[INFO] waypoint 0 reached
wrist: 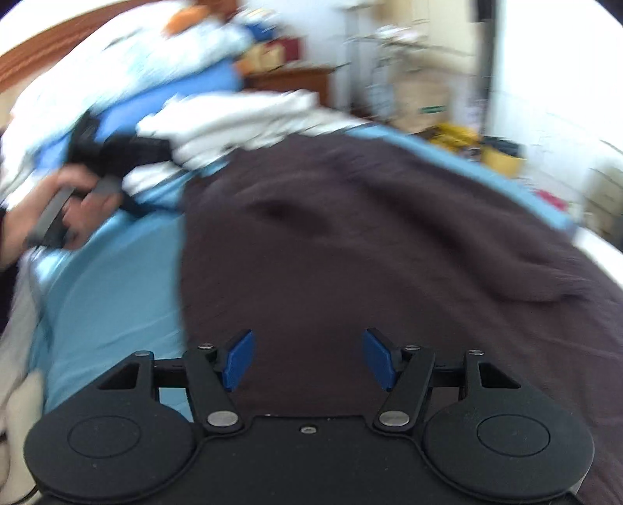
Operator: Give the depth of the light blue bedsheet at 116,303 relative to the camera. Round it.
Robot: Approximately 25 centimeters.
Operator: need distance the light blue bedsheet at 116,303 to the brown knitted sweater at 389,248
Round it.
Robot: 27 centimeters
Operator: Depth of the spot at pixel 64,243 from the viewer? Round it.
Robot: Somewhere near 25 centimeters.
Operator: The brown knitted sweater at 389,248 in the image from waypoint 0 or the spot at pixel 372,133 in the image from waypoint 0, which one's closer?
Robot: the brown knitted sweater at 389,248 in the image from waypoint 0
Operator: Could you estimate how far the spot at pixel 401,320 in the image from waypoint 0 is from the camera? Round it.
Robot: 20 centimeters or so.
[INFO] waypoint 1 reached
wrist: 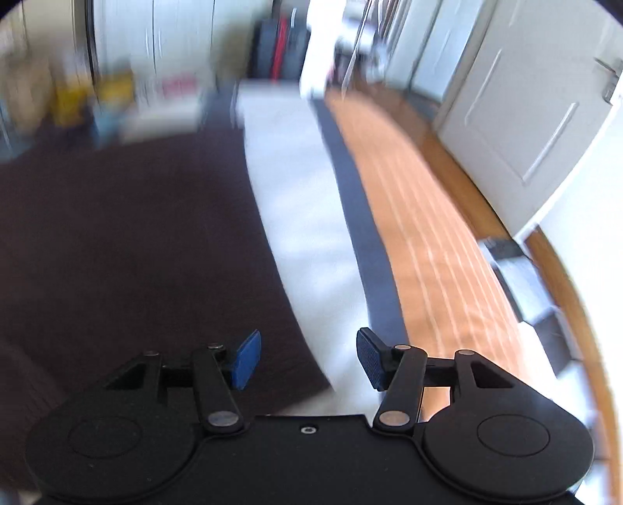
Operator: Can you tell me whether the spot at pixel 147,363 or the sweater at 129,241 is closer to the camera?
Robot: The spot at pixel 147,363 is closer to the camera.
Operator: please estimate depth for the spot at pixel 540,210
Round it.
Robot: The camera is 117 centimeters from the spot at pixel 540,210.
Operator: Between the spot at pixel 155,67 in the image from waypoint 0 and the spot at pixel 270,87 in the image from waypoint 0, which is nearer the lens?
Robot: The spot at pixel 155,67 in the image from waypoint 0 is closest.
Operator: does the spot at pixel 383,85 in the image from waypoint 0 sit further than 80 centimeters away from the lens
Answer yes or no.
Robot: Yes.
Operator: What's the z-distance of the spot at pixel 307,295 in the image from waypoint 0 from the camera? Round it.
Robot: The camera is 22 centimeters from the spot at pixel 307,295 in the image from waypoint 0.
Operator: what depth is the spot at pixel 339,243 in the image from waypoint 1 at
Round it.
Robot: Its depth is about 25 centimeters.
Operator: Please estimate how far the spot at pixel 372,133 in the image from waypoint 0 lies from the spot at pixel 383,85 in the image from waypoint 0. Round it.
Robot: They're about 118 centimeters apart.
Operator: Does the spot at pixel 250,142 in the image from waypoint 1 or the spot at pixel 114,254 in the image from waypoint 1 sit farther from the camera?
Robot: The more distant is the spot at pixel 250,142 in the image from waypoint 1.
